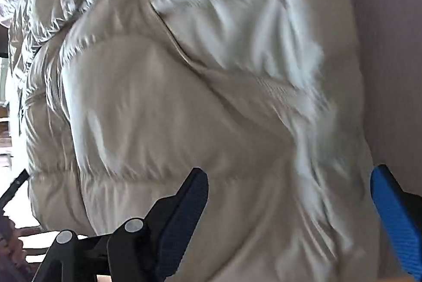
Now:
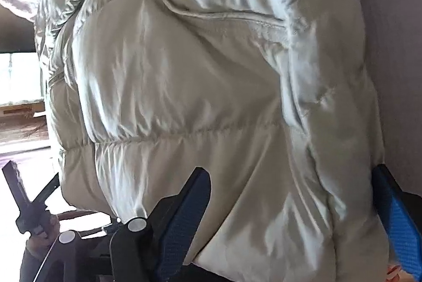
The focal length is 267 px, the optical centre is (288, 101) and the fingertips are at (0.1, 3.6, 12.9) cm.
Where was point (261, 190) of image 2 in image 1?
[274, 230]
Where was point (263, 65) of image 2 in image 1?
[279, 125]
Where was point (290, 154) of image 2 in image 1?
[299, 200]
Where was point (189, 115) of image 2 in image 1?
[204, 165]
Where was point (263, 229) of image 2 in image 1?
[275, 261]
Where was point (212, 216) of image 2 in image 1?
[224, 248]
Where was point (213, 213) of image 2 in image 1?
[225, 246]
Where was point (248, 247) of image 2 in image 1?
[260, 276]
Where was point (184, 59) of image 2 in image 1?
[200, 110]
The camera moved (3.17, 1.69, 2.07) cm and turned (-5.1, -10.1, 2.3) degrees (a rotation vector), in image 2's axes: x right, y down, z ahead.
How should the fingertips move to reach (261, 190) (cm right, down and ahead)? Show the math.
In image 1: (274, 230)
Lens distortion: significant, but it mostly cancels in the depth
Without the rotation = (274, 230) rotated by (5.1, 10.1, -2.3) degrees = (325, 202)
Parallax in x = 325 - 261 = 64 px
Pixels from centre = 325 - 288 = 37 px
Depth = (focal length * move right - pixels from centre * move ahead) / parallax = (267 * 3.17 - 37 * 2.07) / 64 = (846.39 - 76.59) / 64 = 769.8 / 64 = 12.0 cm
Right of the camera ~ -1.2 cm
Down from the camera ~ 4.2 cm
From the fingertips = (right, down, depth) - fingertips = (-1.2, 4.2, 12.0) - (0.1, 3.6, 12.9) = (-1.3, 0.6, -0.9) cm
Between the fingers? yes
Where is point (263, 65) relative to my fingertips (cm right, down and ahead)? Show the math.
In image 1: (279, 125)
Lens distortion: small
Without the rotation = (279, 125) rotated by (5.1, 10.1, -2.3) degrees = (327, 101)
Parallax in x = 327 - 263 = 64 px
Pixels from centre = 327 - 288 = 39 px
Depth = (focal length * move right - pixels from centre * move ahead) / parallax = (267 * 3.17 - 39 * 2.07) / 64 = (846.39 - 80.73) / 64 = 765.66 / 64 = 12.0 cm
Right of the camera = (x - centre x) * depth / focal length = (263 - 288) * 12.0 / 267 = -1.1 cm
Down from the camera = (y - centre y) * depth / focal length = (65 - 101) * 12.0 / 267 = -1.6 cm
From the fingertips = (right, down, depth) - fingertips = (-1.1, -1.6, 12.0) - (0.1, 3.6, 12.9) = (-1.2, -5.2, -0.9) cm
Between the fingers? no
